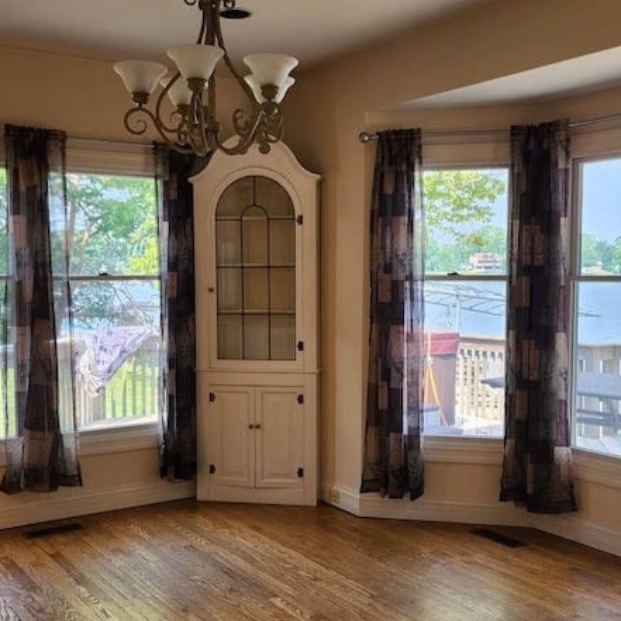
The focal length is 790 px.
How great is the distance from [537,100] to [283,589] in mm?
2867

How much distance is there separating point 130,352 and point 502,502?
2443 mm

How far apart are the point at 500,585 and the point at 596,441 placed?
1039mm

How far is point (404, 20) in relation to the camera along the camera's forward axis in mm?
3998

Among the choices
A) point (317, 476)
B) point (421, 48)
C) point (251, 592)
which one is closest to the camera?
point (251, 592)

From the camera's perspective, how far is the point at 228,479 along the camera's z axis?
5036mm

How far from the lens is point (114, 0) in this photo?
363 cm

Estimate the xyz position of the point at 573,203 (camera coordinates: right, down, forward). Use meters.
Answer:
(1.42, -0.58, 4.30)

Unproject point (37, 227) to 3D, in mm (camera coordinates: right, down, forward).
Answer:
(-1545, -469, 4428)

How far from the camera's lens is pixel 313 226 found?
16.0 ft

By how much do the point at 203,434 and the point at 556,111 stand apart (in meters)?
2.87

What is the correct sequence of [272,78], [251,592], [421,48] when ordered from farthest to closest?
[421,48], [251,592], [272,78]

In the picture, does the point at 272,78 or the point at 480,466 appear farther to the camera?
the point at 480,466

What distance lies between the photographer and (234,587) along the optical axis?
3630 millimetres

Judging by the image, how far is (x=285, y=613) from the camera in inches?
132

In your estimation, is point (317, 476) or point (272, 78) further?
point (317, 476)

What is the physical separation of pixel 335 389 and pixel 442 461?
31.2 inches

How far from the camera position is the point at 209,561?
13.0 feet

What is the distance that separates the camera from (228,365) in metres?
5.00

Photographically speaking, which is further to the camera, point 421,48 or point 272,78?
point 421,48

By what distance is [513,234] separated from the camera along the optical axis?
171 inches

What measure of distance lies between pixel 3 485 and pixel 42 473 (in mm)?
222

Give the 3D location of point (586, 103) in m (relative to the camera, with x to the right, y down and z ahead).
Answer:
(1.44, -1.08, 4.17)
